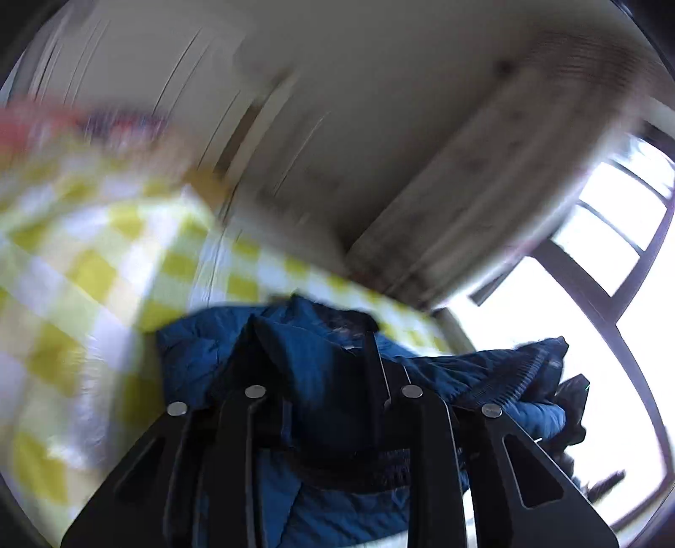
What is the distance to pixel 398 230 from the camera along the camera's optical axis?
41.85 inches

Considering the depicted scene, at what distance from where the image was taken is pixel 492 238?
2.277ft

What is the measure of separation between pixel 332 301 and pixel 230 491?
50.0 centimetres

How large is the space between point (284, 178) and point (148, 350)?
3.316 ft

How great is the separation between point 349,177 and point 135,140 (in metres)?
0.934

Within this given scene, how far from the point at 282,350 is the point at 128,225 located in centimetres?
32.5

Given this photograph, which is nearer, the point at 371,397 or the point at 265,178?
the point at 371,397

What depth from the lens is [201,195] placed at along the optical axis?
0.802 meters

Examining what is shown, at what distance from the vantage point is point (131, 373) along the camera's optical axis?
0.197 metres

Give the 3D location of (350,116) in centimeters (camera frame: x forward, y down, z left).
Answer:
(97.3, -70.5, -5.0)

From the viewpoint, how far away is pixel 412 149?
1.133 meters

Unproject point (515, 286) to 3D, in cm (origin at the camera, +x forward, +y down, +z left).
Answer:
(105.7, 3.2, -85.2)

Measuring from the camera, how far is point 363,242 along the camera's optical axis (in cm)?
113.0

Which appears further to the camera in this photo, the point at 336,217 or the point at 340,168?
the point at 336,217

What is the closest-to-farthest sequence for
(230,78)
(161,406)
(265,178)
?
(161,406)
(230,78)
(265,178)

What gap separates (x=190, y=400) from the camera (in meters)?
0.180

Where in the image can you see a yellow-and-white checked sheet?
[85, 261]

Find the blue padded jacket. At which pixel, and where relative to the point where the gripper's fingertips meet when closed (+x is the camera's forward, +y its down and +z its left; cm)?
[321, 354], offset (-1.8, -0.2, 0.8)

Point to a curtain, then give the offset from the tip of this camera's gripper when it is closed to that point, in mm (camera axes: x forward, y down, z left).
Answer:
[506, 169], offset (615, -437, -611)

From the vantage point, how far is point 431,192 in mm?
991
